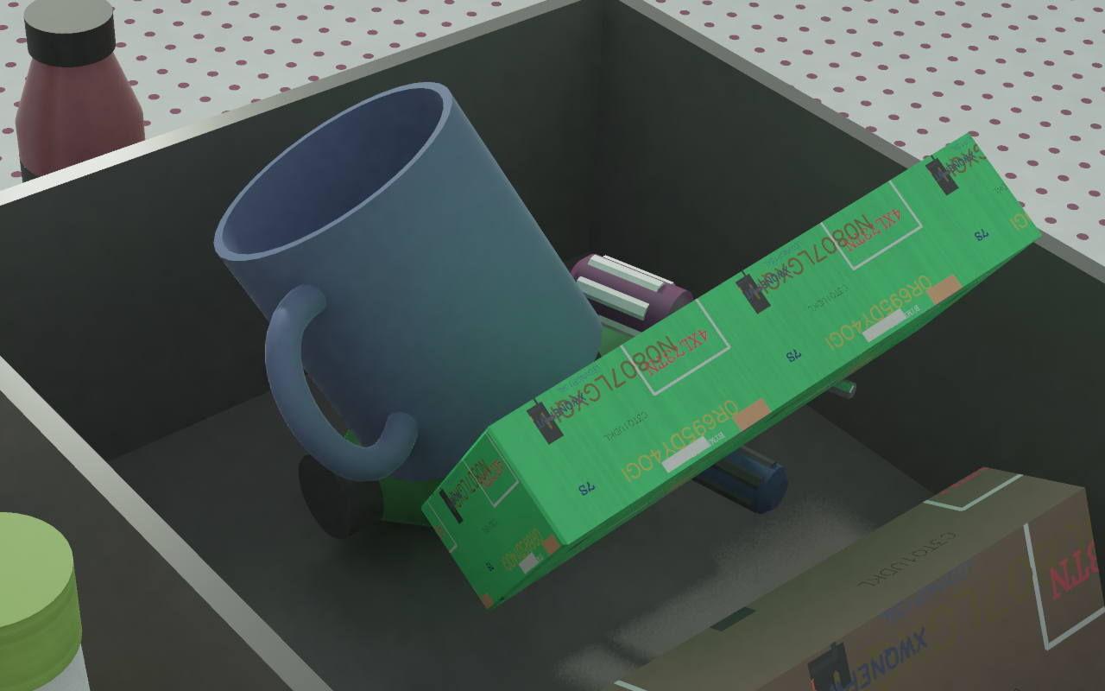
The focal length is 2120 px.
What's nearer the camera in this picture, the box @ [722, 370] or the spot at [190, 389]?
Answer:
the box @ [722, 370]
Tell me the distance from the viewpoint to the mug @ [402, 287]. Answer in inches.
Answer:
around 23.7 in
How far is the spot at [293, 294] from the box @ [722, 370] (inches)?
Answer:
around 5.0 in
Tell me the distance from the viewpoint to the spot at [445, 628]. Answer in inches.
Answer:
around 26.9 in
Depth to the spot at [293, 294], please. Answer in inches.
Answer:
around 23.5 in
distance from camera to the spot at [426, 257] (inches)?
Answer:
around 23.6 in
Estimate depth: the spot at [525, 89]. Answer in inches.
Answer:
around 31.0 in
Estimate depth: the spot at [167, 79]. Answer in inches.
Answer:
around 103.1 in
